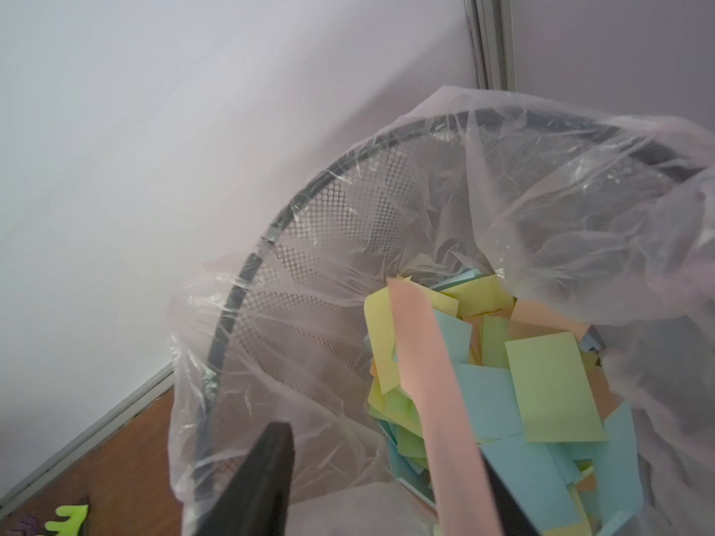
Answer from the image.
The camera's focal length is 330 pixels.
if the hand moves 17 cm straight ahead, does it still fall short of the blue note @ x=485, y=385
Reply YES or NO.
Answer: NO
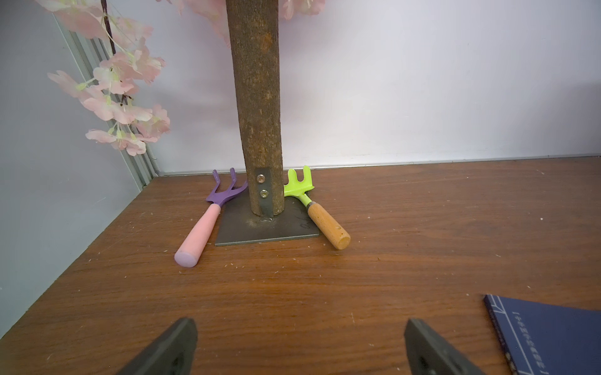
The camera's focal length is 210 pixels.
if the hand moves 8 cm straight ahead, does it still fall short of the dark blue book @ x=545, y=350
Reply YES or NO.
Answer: NO
